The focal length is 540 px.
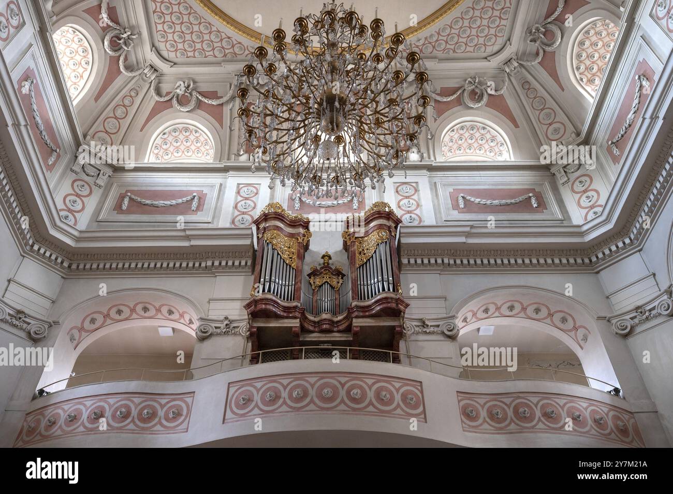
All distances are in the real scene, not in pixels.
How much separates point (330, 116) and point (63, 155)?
19.9ft

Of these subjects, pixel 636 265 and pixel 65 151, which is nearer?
pixel 636 265

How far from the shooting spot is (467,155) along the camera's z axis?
11.9m

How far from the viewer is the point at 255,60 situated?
40.8 ft

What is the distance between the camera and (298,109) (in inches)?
400

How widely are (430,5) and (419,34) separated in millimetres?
620

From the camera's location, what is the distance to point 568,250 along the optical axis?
31.2 feet

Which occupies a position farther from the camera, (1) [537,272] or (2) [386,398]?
(1) [537,272]

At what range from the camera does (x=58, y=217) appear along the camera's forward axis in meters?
9.20

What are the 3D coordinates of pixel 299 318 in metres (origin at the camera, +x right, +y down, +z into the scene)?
(-0.55, 1.06, 7.98)

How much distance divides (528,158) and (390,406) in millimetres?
7057

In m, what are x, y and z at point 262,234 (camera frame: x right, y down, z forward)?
(-1.25, -0.21, 9.07)

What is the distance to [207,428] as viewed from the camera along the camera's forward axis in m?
6.48

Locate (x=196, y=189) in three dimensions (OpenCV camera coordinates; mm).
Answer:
(-2853, -1180, 10984)

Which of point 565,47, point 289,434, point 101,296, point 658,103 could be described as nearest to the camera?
point 289,434

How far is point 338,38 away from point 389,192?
416 cm

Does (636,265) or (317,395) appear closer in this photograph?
(317,395)

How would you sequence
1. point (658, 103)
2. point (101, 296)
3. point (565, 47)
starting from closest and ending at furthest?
point (658, 103) < point (101, 296) < point (565, 47)

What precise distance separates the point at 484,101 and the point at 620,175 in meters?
4.10

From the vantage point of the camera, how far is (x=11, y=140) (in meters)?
7.75

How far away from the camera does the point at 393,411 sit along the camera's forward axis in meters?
6.46

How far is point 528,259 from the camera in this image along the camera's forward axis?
9.50 meters

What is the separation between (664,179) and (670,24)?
2204 millimetres
